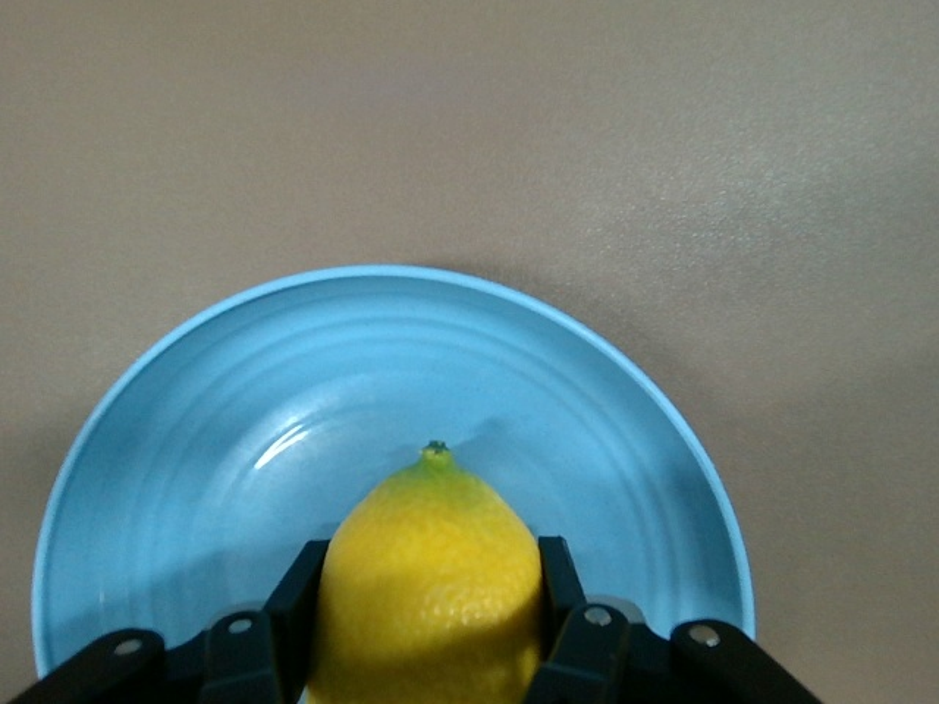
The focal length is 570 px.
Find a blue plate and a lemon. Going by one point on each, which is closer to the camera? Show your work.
Blue plate: pixel (242, 436), depth ~ 16.9 cm
Lemon: pixel (429, 607), depth ~ 11.9 cm
Depths: 11.9 < 16.9
Closer: lemon
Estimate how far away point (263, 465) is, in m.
0.171
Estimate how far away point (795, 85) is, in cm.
16.4
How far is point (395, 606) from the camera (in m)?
0.119
